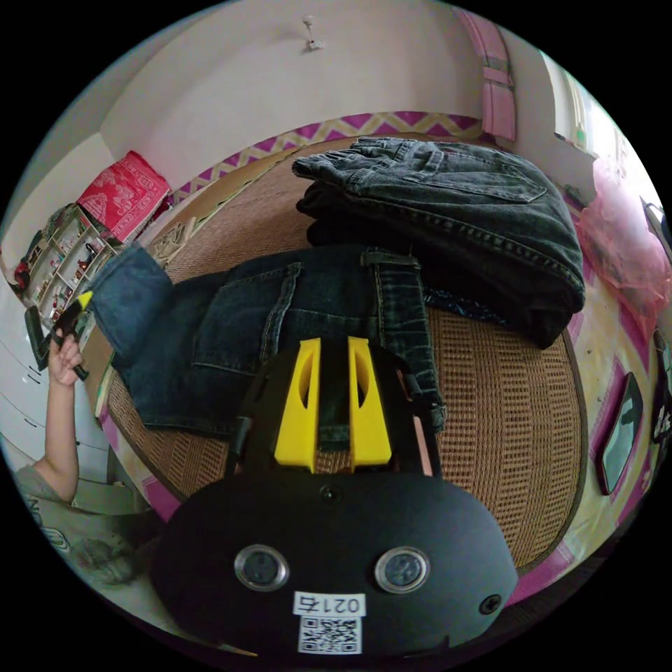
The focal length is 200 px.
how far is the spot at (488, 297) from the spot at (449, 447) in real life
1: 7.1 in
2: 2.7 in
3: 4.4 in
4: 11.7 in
1
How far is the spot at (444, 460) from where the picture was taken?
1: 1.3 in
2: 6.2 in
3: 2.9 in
2
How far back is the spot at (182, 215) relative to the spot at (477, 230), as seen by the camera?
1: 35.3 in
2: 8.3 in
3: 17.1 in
1
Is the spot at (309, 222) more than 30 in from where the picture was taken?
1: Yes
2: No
2
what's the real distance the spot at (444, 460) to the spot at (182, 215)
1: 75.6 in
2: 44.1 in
1
